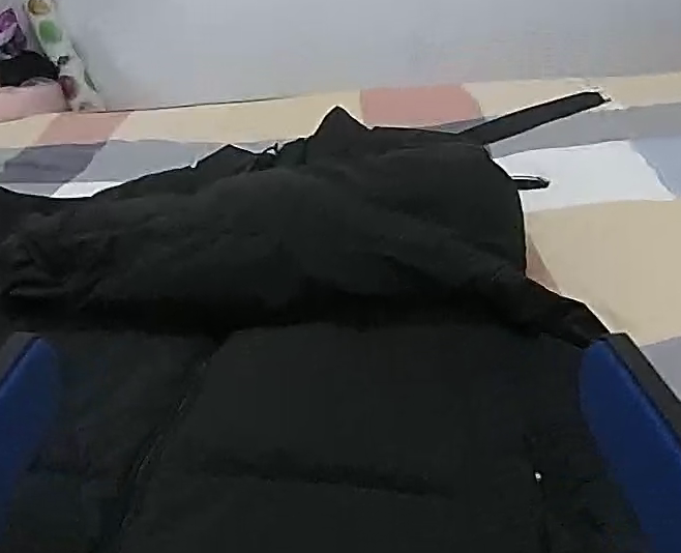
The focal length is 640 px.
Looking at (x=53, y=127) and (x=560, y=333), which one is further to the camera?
(x=53, y=127)

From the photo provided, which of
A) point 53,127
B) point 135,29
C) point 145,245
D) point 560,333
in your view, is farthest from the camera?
point 135,29

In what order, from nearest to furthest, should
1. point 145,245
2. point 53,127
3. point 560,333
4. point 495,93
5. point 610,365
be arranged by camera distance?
point 610,365 → point 560,333 → point 145,245 → point 495,93 → point 53,127

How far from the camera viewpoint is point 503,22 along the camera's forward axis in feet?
6.11

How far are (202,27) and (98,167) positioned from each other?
1256mm

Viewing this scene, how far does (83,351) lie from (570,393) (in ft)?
1.10

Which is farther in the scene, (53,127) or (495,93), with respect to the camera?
(53,127)

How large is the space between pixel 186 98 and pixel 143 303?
185.2 centimetres

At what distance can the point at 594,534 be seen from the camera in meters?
0.27

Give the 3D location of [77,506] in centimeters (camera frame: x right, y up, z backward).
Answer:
(-13.2, -12.4, -29.7)

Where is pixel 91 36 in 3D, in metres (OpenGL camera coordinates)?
(-0.909, 0.845, -2.070)

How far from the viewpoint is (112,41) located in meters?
2.07

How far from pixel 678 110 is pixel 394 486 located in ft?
2.61

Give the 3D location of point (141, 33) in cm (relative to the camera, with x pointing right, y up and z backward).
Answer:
(-70.4, 83.6, -204.4)

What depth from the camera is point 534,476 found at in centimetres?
32.1

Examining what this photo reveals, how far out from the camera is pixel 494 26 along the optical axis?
187.5 cm

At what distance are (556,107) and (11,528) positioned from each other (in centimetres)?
88.2

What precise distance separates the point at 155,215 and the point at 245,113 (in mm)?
649

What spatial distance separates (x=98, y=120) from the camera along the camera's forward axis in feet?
3.88

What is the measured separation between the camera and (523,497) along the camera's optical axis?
31.0 cm

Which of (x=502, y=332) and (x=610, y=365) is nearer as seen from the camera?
(x=610, y=365)

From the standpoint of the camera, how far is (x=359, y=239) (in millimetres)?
455

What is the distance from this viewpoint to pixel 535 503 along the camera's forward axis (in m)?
0.30
